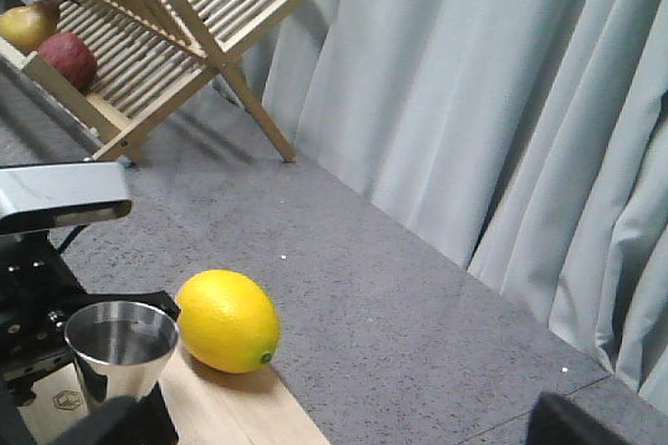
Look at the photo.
**Find the lemon. Give the pixel, then the depth in cm.**
(230, 320), 39.8cm

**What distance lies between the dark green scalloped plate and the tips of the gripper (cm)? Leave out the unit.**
not in this picture

